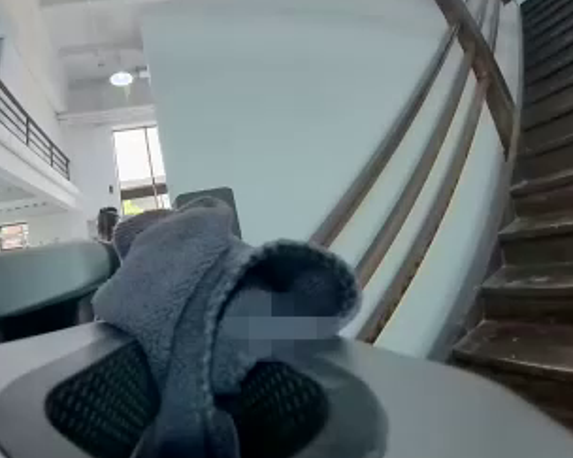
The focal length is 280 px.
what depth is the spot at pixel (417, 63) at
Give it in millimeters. Roughly 1404 millimeters
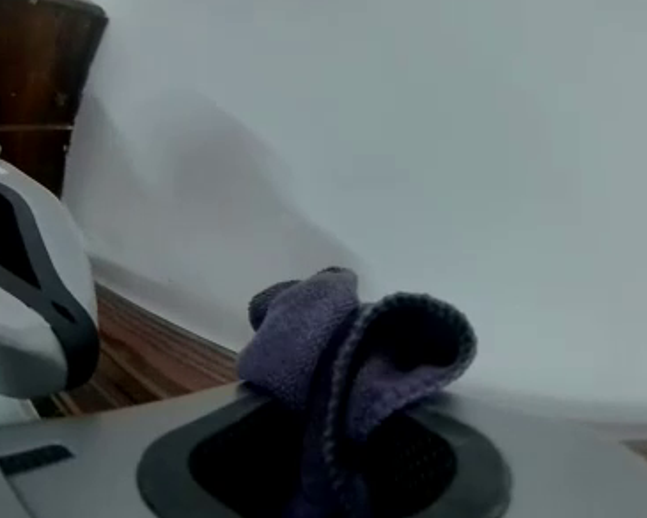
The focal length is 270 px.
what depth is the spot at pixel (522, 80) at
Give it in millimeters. Roughly 119 millimeters
